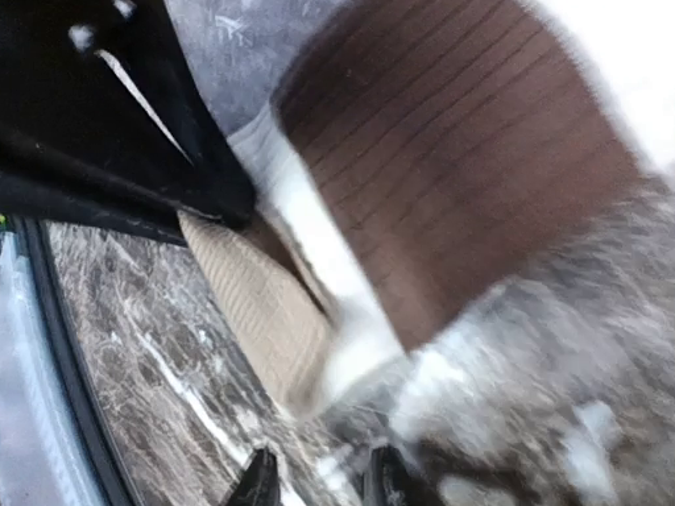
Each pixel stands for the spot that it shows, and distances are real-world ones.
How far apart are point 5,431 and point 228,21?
45.8 cm

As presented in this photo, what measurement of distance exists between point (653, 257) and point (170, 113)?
0.379 ft

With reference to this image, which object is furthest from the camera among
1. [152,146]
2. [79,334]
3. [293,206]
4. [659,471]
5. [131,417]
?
[79,334]

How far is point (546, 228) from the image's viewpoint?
0.078 metres

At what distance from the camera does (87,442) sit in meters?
0.209

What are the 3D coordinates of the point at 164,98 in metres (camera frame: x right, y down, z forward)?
(-0.046, -0.041, 0.109)

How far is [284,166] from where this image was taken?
11.6 centimetres

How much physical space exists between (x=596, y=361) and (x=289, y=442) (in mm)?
82

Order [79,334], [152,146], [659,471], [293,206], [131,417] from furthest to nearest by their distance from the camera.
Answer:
[79,334], [131,417], [293,206], [152,146], [659,471]

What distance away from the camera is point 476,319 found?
8.7cm

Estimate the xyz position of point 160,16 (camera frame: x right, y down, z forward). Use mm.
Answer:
(-46, -62, 100)

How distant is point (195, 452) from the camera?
0.144 m

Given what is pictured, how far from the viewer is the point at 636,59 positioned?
0.218ft

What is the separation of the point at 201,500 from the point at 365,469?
3.12 inches

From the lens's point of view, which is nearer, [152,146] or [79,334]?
[152,146]

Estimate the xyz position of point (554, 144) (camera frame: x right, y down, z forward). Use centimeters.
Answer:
(4.1, -2.0, 7.7)

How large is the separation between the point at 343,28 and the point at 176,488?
169 millimetres

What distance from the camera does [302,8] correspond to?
0.120 meters

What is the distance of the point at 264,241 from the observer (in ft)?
0.370

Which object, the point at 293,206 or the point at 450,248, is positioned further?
the point at 293,206

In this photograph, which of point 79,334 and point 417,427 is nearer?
point 417,427

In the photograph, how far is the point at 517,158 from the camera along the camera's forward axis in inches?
3.21

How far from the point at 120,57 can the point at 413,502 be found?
12.7cm
